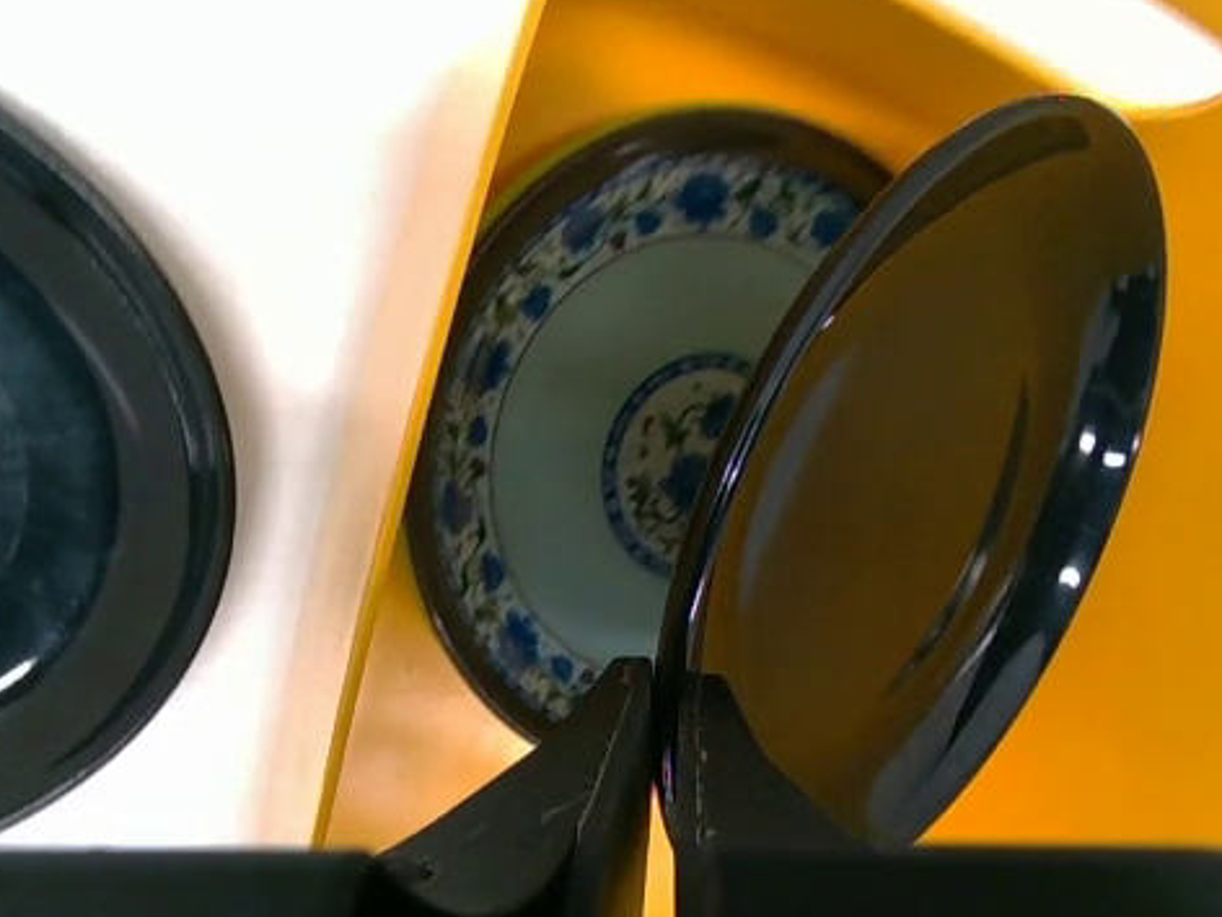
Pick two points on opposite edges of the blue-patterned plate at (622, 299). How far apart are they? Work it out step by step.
Real size ≈ 12.5 cm
Edge pixels: (460, 664), (731, 113)
Size in pixels = sqrt((731 - 460)^2 + (664 - 113)^2) = 614 px
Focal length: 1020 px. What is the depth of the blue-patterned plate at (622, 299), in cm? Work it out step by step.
Distance from the camera = focal length * real size / size in pixels = 1020 * 12.5 / 614 = 20.8 cm
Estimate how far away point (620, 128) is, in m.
0.196
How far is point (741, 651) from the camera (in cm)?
16.6
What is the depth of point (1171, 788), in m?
0.237
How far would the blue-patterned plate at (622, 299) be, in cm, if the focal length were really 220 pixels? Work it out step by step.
Distance from the camera = focal length * real size / size in pixels = 220 * 12.5 / 614 = 4.5 cm
